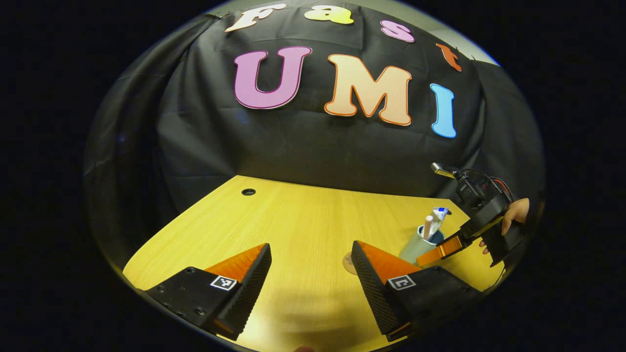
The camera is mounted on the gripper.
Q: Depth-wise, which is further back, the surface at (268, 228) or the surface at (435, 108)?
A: the surface at (435, 108)
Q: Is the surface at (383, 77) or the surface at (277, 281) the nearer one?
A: the surface at (277, 281)
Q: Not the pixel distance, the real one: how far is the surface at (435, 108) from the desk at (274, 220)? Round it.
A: around 82 centimetres
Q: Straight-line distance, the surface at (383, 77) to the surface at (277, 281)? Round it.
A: around 77 centimetres
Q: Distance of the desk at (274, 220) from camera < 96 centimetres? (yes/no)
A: yes
